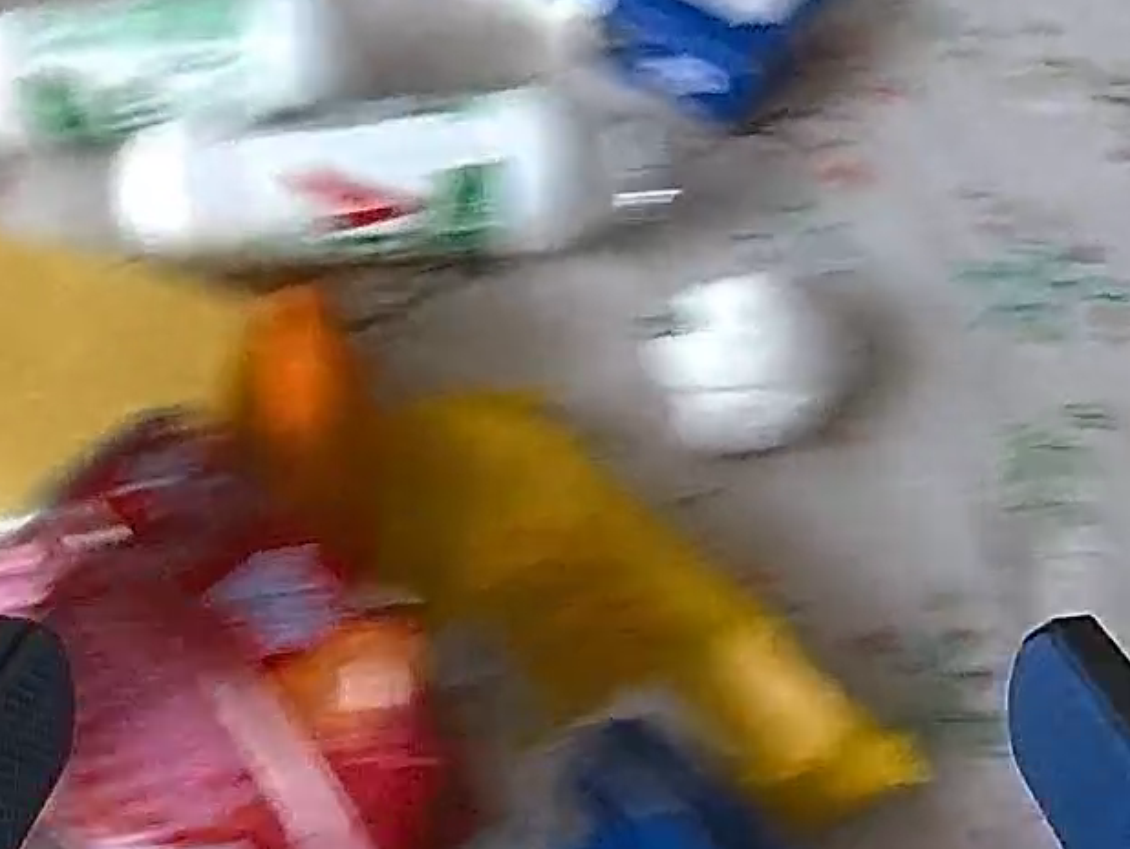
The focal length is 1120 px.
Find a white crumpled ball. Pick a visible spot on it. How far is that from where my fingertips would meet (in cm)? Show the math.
Where the fingertips would meet: at (549, 593), depth ≈ 13.1 cm
White crumpled ball: at (741, 354), depth ≈ 21.9 cm
Ahead = object depth − fingertip depth = 21.9 − 13.1 = 8.8 cm
Right of the fingertips ≈ 3.8 cm
Down from the fingertips ≈ -2.4 cm
Distance = √(ahead² + right² + down²) = √(8.8² + 3.8² + (-2.4)²) = 9.9 cm
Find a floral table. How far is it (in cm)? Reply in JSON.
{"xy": [1098, 97], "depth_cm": 29.1}
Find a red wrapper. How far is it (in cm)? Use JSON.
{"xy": [238, 720], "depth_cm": 13.5}
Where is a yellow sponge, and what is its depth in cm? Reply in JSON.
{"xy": [0, 354], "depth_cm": 19.8}
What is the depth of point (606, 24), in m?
0.28
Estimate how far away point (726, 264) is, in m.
0.25
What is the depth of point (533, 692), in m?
0.18
